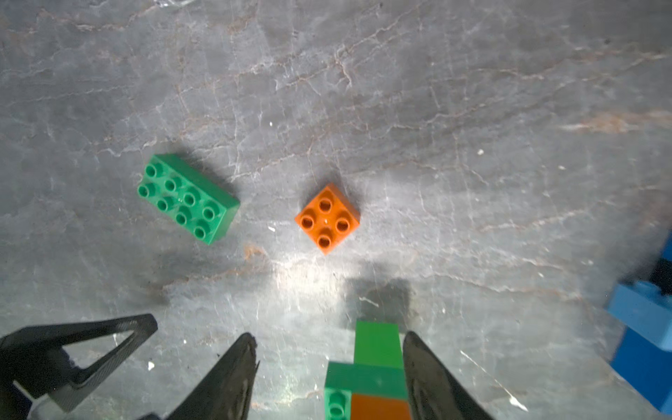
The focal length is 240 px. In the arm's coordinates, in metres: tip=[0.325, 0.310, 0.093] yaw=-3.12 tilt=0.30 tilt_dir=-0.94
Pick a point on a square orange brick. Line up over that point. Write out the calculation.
Square orange brick: pixel (327, 217)
Where the gripper would land: (350, 256)
Gap right in the picture ≈ -0.013 m
Gap up in the picture ≈ 0.032 m
Picture right, in the arm's axes = (cos(yaw), sin(yaw)) = (cos(-3.12), sin(-3.12)) = (-1.000, -0.022)
Picture up, in the arm's axes = (-sin(yaw), cos(yaw)) = (0.022, -1.000)
Move = gap right × picture right + gap up × picture up = -0.013 × (-1.000, -0.022) + 0.032 × (0.022, -1.000) = (0.014, -0.032) m
Goal = tip + move = (0.325, 0.310) + (0.014, -0.032) = (0.339, 0.278) m
Distance to move = √(0.014² + (-0.032)²) = 0.035 m
Lined up before the move (within 0.02 m)? 0.035 ≥ 0.02, so no
